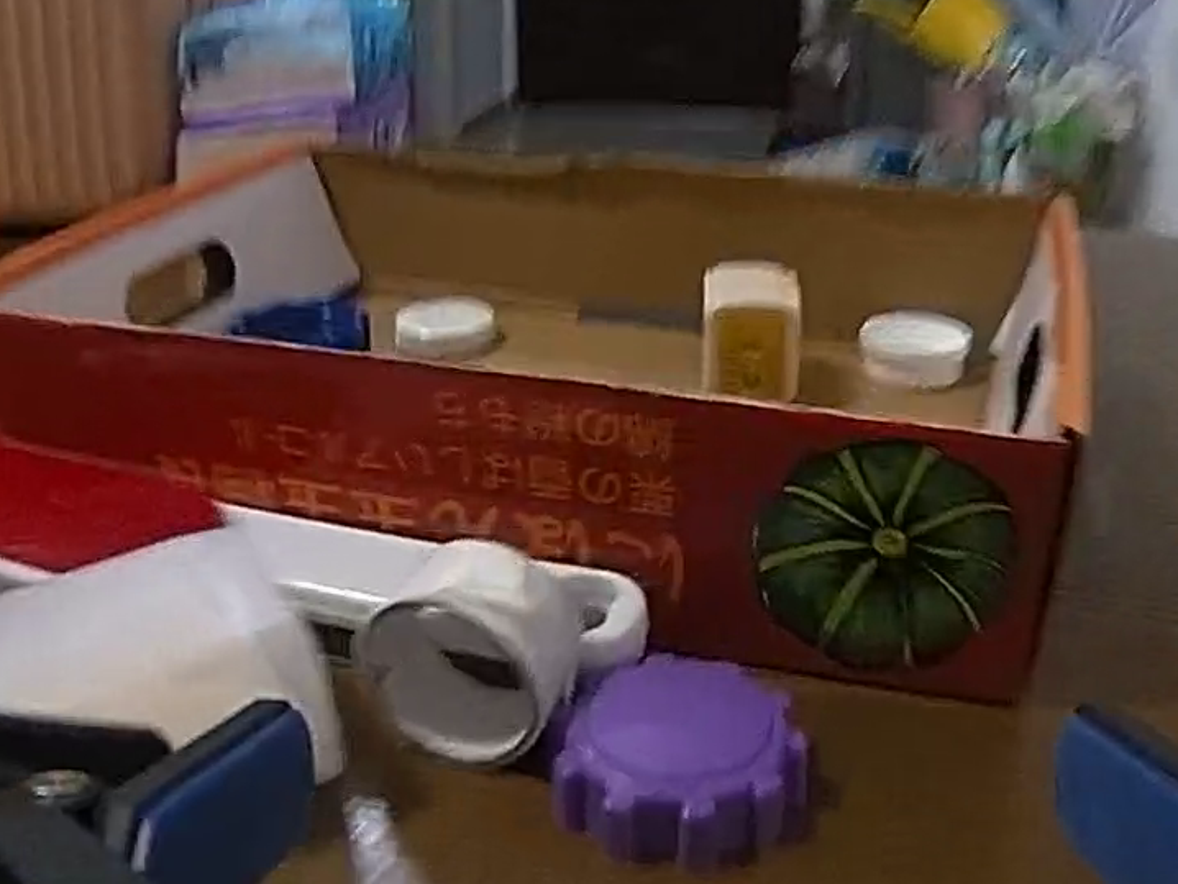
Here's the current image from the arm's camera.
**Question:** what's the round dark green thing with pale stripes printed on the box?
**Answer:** it's a picture of a green pumpkin or squash.

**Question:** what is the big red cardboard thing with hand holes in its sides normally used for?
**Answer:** holding and carrying stuff

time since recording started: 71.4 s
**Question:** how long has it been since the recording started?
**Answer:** it's been 71.4 s since the recording started.

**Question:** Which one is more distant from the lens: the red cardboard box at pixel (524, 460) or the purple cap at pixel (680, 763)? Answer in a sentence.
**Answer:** The red cardboard box sits farther back.

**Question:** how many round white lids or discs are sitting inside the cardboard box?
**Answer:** there are two of them in the box.

